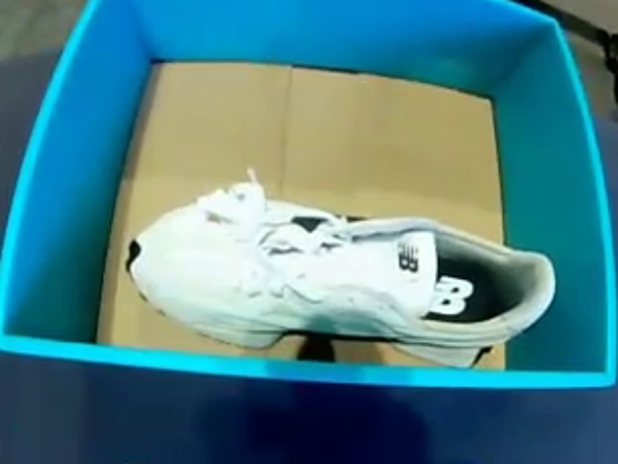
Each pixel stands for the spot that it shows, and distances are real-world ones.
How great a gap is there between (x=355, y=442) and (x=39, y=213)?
0.288m

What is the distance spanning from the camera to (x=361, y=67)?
1.328 ft

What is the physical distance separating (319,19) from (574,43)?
76.05 inches

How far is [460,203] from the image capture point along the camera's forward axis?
0.381m

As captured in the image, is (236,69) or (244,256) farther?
(236,69)

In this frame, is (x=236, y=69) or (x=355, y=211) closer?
(x=355, y=211)

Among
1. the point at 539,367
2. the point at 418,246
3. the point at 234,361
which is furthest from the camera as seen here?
the point at 539,367

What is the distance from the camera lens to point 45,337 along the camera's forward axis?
23.4cm

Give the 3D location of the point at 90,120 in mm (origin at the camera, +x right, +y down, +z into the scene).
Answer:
(-161, -91, 285)

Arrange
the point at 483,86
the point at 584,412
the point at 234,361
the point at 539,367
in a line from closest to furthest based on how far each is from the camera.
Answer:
the point at 234,361 < the point at 539,367 < the point at 584,412 < the point at 483,86

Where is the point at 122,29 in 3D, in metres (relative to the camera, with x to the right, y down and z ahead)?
(-0.154, -0.181, 0.313)

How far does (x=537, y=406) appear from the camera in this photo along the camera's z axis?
1.087ft

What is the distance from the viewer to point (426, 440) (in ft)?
1.034

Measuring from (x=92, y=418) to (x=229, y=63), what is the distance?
1.157 ft

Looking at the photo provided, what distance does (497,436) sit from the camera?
1.051ft

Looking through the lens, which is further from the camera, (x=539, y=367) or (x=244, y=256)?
(x=539, y=367)

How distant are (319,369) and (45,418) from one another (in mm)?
270

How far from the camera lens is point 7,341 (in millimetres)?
182

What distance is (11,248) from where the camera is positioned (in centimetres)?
20.0

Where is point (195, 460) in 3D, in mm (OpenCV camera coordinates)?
(-92, 179, 296)

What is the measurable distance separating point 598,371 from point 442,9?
0.300m

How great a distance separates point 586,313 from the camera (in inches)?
9.61

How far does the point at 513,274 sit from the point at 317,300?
0.135m
